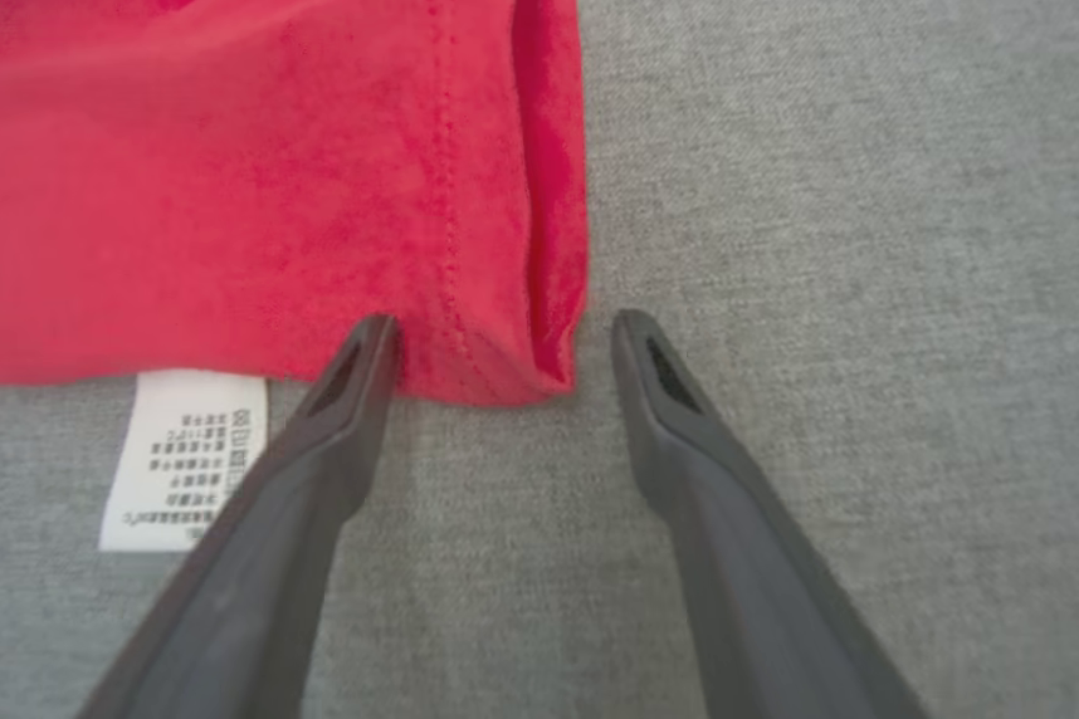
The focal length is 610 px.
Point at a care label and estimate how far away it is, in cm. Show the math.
Pixel: (185, 456)
Opposite edges: (166, 550), (211, 372)
Apparent size = √((211 − 166)² + (550 − 372)²) = 184 px
Physical size ≈ 3.2 cm
Distance from the camera = focal length × physical size / apparent size = 610 × 3.2 / 184 = 10.6 cm
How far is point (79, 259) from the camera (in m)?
0.12
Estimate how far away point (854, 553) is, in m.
0.09
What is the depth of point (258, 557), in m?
0.07
